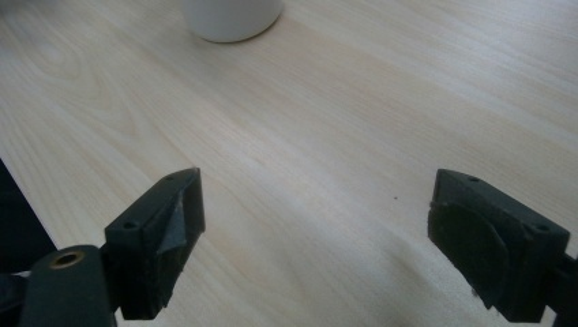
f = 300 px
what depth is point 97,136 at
About 174 millimetres.

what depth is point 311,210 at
About 135 millimetres.

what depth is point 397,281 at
About 116 millimetres.

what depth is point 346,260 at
About 123 millimetres.

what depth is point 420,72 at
About 167 millimetres.

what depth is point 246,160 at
About 153 millimetres.

